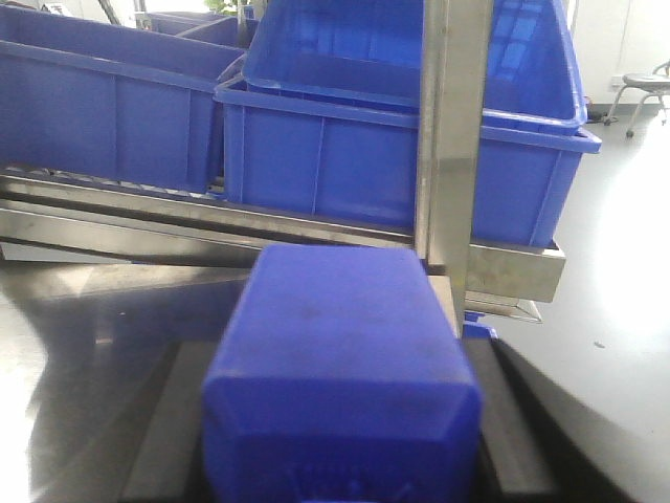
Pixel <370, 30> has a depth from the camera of eight hundred seventy millimetres.
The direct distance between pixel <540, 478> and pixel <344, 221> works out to six hundred one millimetres.
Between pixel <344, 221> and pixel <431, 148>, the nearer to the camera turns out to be pixel <431, 148>.
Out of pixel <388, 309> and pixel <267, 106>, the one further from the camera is pixel <267, 106>.
